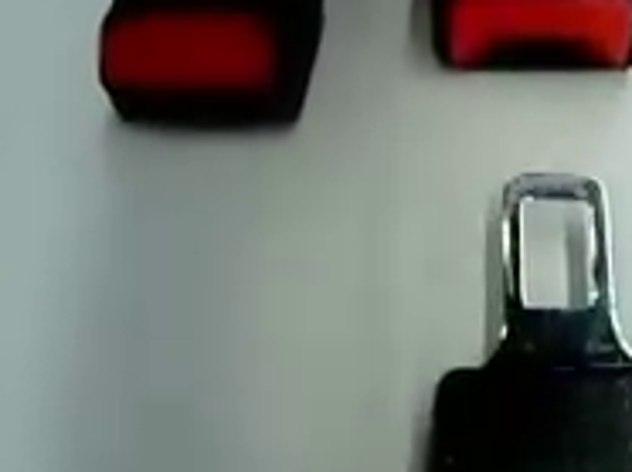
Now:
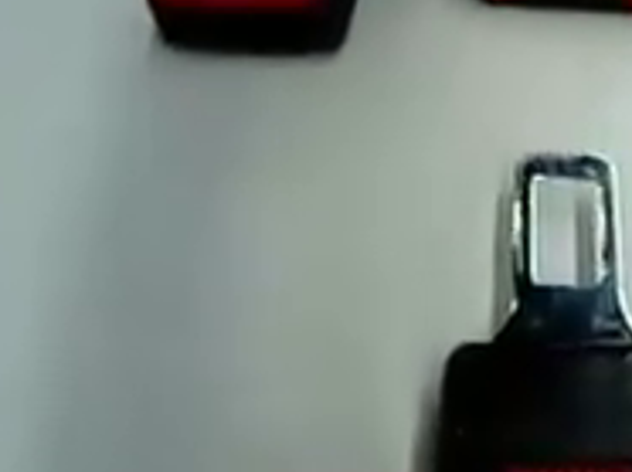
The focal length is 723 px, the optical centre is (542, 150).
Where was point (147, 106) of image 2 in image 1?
[112, 183]
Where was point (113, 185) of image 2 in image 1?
[82, 262]
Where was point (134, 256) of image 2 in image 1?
[105, 335]
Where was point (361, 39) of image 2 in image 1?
[319, 110]
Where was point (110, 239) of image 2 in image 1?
[81, 318]
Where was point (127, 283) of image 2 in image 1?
[99, 362]
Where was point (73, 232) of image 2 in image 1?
[45, 311]
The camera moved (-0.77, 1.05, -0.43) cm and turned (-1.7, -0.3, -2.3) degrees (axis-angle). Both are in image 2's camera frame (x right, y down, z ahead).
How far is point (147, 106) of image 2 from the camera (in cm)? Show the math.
Match in image 1: (112, 183)
Lens distortion: too large to triangulate
Estimated depth ~ 16.8 cm
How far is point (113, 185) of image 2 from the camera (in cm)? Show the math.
Match in image 1: (82, 262)
Lens distortion: too large to triangulate
Estimated depth ~ 15.8 cm
